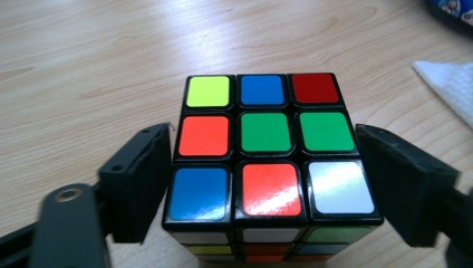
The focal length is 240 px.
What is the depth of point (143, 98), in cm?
16.6
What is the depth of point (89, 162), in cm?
13.8
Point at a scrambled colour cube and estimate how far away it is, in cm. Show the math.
Position in the image: (268, 151)
Opposite edges: (173, 169), (363, 166)
Size in pixels = √((363 - 173)² + (169 - 166)²) = 190 px
Physical size ≈ 4.8 cm
Depth = focal length × physical size / size in pixels = 240 × 4.8 / 190 = 6.1 cm
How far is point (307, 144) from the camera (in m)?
0.066
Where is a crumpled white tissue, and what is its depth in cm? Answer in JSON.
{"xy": [445, 84], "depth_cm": 15.8}
